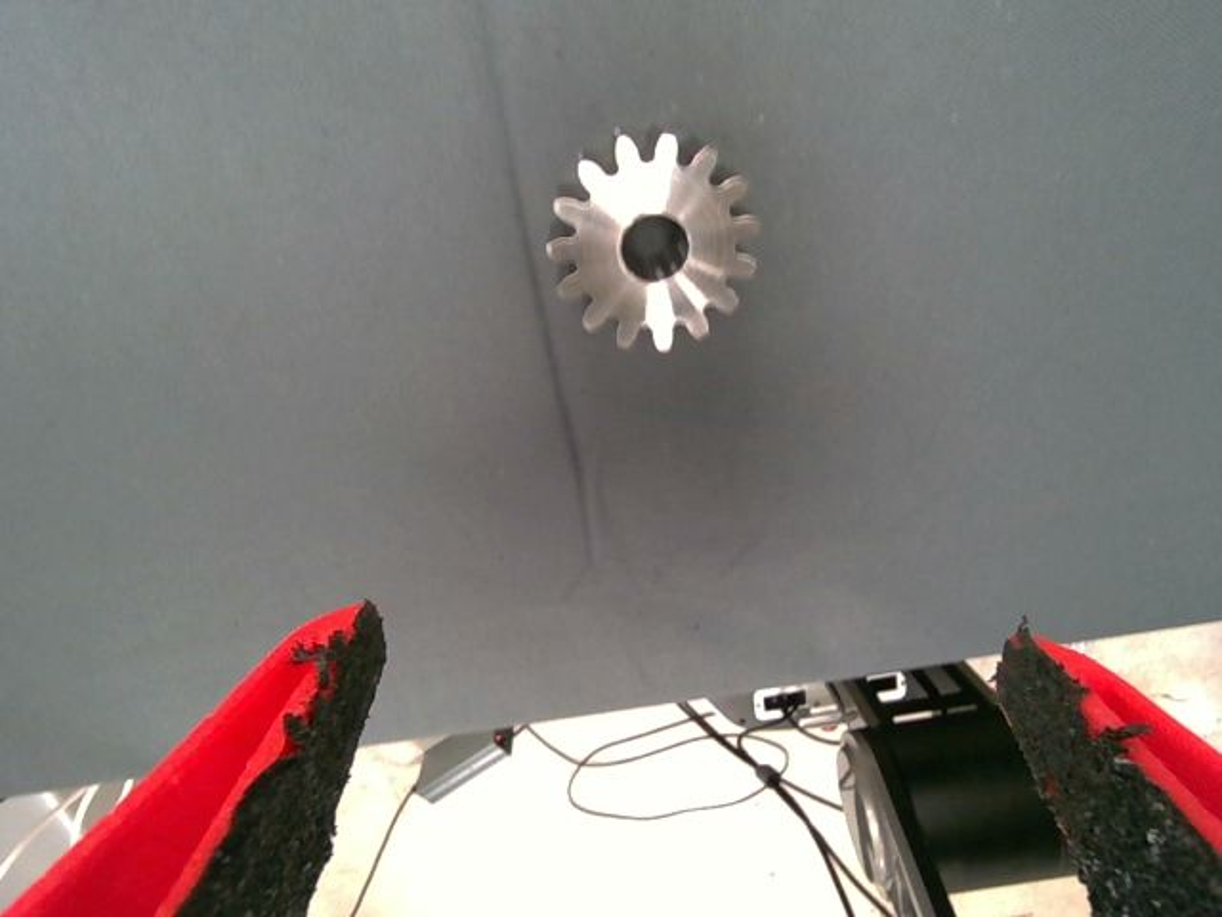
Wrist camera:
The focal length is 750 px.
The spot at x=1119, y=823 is 169mm above the work surface.
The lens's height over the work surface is 213mm.
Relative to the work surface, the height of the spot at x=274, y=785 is 167mm.
